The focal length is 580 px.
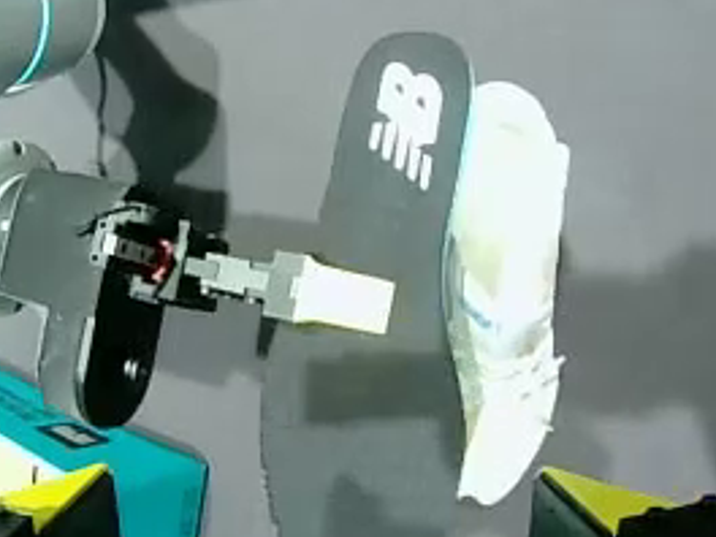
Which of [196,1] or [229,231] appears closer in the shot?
[229,231]

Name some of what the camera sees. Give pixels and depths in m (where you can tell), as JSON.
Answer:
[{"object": "insole", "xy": [375, 356], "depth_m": 0.238}, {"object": "sneaker", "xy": [503, 288]}]

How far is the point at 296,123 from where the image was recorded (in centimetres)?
50.2

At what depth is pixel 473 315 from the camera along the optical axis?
29.2 cm

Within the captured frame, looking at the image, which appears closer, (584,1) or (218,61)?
(584,1)

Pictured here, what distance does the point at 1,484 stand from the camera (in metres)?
0.56

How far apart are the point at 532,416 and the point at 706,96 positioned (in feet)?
0.99

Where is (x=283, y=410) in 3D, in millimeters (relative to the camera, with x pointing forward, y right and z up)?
(240, -32, -61)

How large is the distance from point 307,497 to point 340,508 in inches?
0.58

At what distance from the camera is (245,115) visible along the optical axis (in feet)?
1.70

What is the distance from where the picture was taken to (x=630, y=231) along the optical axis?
41.2 centimetres

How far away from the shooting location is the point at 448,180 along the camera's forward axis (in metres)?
0.24

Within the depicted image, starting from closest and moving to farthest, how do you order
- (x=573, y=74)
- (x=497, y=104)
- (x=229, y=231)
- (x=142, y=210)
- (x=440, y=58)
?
1. (x=142, y=210)
2. (x=440, y=58)
3. (x=497, y=104)
4. (x=573, y=74)
5. (x=229, y=231)

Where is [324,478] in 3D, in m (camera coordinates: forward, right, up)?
(0.232, -0.014, -0.089)

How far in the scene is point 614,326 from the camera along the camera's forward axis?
0.41m

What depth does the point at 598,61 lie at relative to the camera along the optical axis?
1.420 ft

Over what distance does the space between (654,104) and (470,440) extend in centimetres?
30.6

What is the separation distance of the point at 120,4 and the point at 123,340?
1.716 feet
